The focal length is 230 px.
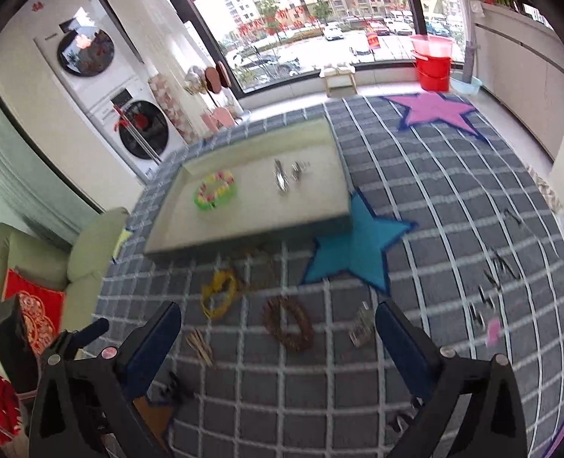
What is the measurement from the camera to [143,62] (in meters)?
1.379

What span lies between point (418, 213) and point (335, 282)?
0.121 meters

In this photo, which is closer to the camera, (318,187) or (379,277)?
(379,277)

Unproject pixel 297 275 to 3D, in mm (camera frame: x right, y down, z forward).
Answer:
(16, 47, 233)

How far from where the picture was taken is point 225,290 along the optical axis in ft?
0.822

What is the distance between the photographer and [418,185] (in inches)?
9.49

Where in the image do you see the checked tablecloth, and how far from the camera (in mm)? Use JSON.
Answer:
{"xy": [434, 192], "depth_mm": 228}

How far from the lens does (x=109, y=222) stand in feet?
2.064

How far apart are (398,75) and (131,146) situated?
7.132ft

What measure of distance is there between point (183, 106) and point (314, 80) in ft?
3.793

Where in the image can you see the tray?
(246,229)

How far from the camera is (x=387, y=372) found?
5.82 inches

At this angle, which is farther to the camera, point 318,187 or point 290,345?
point 318,187

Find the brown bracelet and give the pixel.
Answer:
[288,324]

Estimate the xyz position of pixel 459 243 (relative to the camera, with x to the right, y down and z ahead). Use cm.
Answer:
(18.0, 1.3, 18.3)

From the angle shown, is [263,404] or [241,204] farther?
[241,204]

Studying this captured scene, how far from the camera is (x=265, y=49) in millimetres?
1550

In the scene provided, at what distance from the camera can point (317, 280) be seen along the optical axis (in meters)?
0.222

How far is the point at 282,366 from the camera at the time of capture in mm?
181

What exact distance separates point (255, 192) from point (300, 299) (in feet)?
0.567
